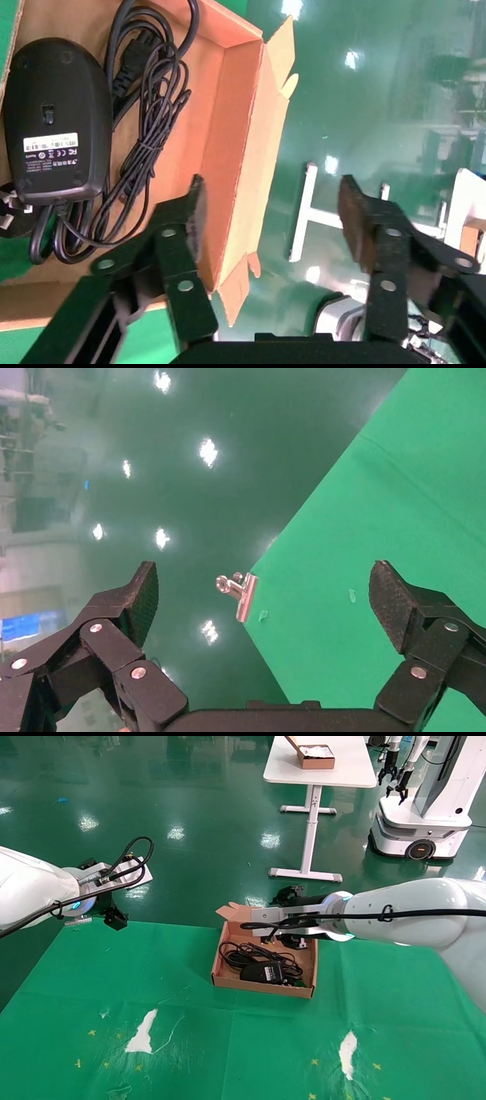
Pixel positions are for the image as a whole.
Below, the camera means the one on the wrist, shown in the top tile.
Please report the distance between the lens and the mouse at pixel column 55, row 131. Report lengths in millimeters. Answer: About 199mm.
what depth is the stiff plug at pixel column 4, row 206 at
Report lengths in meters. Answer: Approximately 0.210m.
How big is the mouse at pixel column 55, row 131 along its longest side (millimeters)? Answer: Around 97mm long.
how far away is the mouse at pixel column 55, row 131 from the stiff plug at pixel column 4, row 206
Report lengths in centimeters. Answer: The distance is about 5.8cm.
